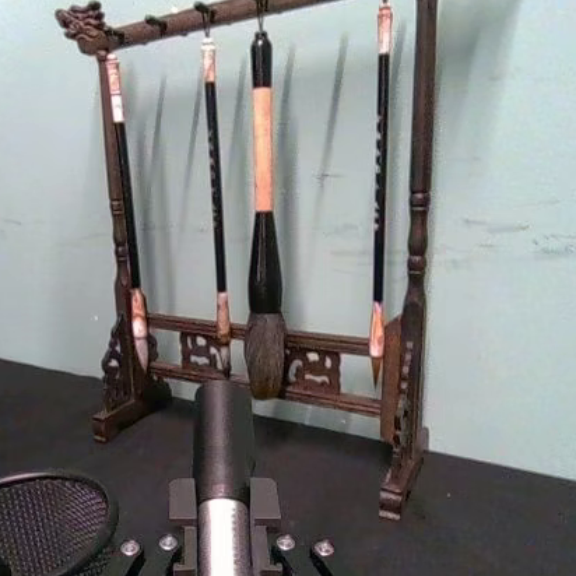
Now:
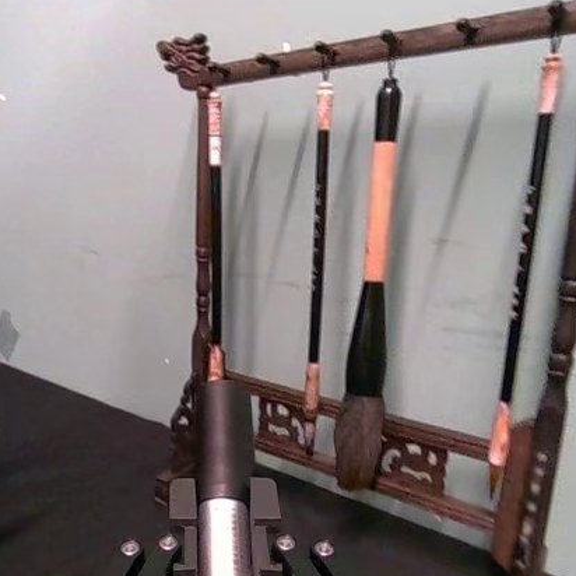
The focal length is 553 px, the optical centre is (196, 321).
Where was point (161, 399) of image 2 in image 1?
[94, 354]
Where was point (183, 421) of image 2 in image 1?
[114, 363]
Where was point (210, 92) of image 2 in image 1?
[108, 55]
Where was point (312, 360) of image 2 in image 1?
[220, 289]
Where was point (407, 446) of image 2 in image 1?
[307, 355]
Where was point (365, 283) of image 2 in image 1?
[257, 213]
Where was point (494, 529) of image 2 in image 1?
[380, 412]
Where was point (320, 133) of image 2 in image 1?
[207, 85]
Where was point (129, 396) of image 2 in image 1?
[63, 357]
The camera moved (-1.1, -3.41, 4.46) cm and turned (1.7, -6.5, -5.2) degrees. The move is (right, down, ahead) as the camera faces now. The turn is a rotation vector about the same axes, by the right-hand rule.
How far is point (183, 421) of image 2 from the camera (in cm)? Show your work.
In image 1: (114, 363)
Lens distortion: small
Without the rotation = (114, 363) rotated by (-1.7, 6.5, 5.2) degrees = (173, 374)
Disparity in y = 374 - 421 = -47 px
Pixels from centre = 374 - 321 = 53 px
Depth = (focal length * move down - pixels from centre * move ahead) / disparity = (553 * (-3.41) - 53 * 4.46) / (-47) = (-1885.73 - 236.38) / (-47) = -2122.11 / (-47) = 45.2 cm
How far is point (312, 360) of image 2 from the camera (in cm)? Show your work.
In image 1: (220, 289)
Lens distortion: small
Without the rotation = (220, 289) rotated by (-1.7, 6.5, 5.2) degrees = (285, 310)
Disparity in y = 310 - 360 = -50 px
Pixels from centre = 310 - 321 = -11 px
Depth = (focal length * move down - pixels from centre * move ahead) / disparity = (553 * (-3.41) - (-11) * 4.46) / (-50) = (-1885.73 - (-49.06)) / (-50) = -1836.67 / (-50) = 36.7 cm
